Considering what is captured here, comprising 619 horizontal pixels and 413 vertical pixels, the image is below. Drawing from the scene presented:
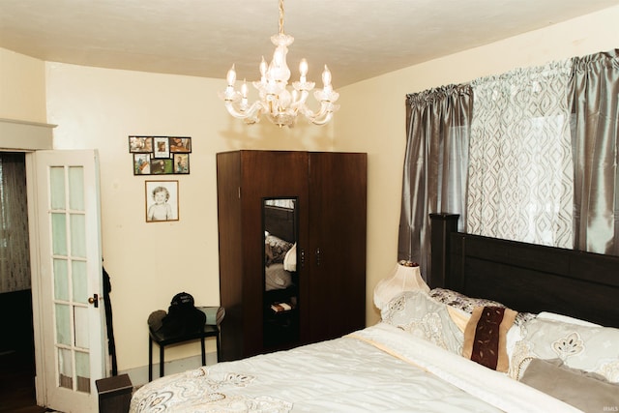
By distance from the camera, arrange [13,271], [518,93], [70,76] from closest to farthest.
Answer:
[518,93] < [70,76] < [13,271]

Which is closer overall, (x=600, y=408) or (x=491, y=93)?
(x=600, y=408)

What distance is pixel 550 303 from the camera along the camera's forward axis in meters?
2.48

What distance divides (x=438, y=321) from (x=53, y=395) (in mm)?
3028

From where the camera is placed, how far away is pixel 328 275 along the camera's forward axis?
3865 mm

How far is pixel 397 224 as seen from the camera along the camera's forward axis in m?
3.81

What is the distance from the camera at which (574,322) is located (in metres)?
2.25

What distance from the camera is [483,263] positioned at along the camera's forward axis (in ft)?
9.45

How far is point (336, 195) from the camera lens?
3855 millimetres

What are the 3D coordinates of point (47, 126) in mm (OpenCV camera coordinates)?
(-2029, -623, 3322)

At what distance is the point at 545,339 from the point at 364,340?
40.3 inches

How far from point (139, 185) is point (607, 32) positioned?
3482 millimetres

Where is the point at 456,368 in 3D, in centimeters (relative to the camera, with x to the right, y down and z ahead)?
(76, 84, 222)

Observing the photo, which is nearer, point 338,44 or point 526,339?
point 526,339

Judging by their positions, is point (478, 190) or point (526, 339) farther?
point (478, 190)

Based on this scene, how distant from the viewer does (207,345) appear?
13.5 feet

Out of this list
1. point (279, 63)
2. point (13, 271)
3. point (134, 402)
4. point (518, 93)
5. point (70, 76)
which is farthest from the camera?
point (13, 271)

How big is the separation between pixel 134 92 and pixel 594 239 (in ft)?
11.6

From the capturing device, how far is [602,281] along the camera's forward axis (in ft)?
7.30

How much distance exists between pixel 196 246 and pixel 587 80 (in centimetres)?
324

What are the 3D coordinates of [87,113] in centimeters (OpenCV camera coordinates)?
(-183, -76, 353)

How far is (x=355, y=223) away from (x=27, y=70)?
2891 millimetres

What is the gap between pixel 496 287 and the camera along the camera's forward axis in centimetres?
279
